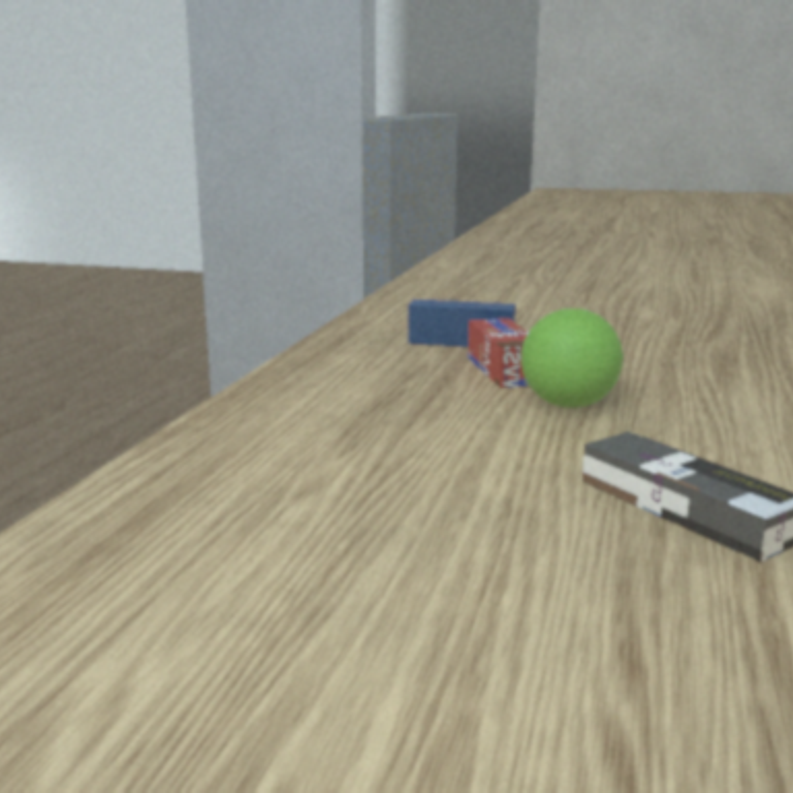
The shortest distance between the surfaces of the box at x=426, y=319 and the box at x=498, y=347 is 1.7cm.
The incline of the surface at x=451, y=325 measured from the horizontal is 90°.
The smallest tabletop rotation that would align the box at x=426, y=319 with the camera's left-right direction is 13°.
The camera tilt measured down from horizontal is 18°.
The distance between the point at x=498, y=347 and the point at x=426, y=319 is 10.6cm.
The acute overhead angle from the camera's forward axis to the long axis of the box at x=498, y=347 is 12°.
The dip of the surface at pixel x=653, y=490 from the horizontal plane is 90°.
